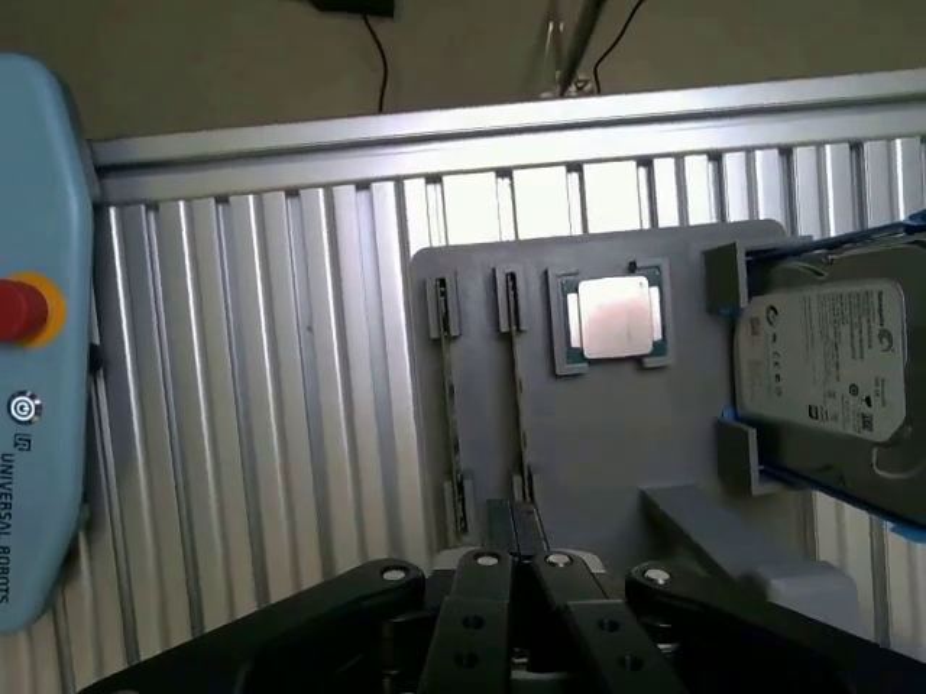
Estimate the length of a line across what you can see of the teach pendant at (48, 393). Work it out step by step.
Real span ~ 27.4 cm
Endpoints: (48, 71), (48, 600)
Span in pixels = 600 - 71 = 529 px
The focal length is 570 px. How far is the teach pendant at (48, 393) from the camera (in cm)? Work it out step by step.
Depth = focal length * real span / span in pixels = 570 * 27.4 / 529 = 29.5 cm
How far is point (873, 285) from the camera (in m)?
0.20
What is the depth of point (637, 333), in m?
0.30
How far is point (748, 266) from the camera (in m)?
0.29
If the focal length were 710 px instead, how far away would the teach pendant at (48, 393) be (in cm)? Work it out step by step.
Depth = focal length * real span / span in pixels = 710 * 27.4 / 529 = 36.8 cm
